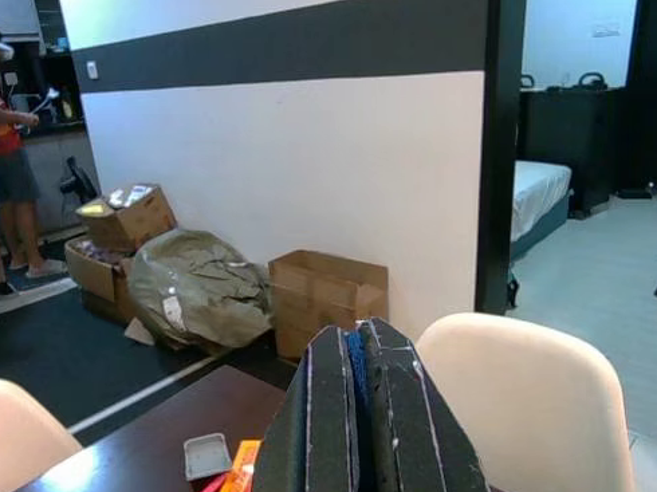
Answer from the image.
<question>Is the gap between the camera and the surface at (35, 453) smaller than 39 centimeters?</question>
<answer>No</answer>
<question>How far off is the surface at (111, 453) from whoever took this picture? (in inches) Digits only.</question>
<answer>25.4</answer>
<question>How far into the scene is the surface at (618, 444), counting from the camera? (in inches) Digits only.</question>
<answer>24.7</answer>
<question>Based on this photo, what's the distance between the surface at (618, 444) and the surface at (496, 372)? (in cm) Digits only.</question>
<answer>16.1</answer>
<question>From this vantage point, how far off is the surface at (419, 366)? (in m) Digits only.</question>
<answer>0.089</answer>
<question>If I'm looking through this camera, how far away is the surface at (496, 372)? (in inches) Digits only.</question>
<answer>28.6</answer>
